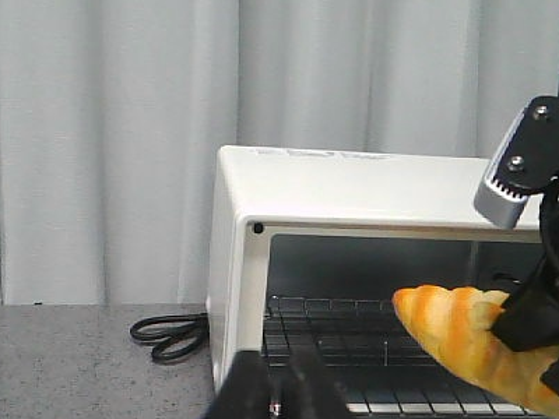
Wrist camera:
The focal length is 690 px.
Which of these two is further from the camera: the spot at pixel [306, 6], the spot at pixel [74, 418]?
=> the spot at pixel [306, 6]
Which of these two is further from the camera: the spot at pixel [487, 95], the spot at pixel [56, 341]?
=> the spot at pixel [487, 95]
How far from the camera would you say the spot at pixel [201, 345] is?
=> 0.69 m
What's the distance from my viewpoint to the spot at pixel [280, 13]?
=> 0.73 m
Not the pixel distance, the real one: how far is the spot at pixel [201, 345] from the spot at pixel [280, 13]?
=> 0.36 m
Straight-line distance, the spot at pixel [56, 341] to the spot at pixel [143, 43]?
=> 0.31 m
How far does the spot at pixel [143, 43] lie from the point of view of this shot?
=> 0.70 m
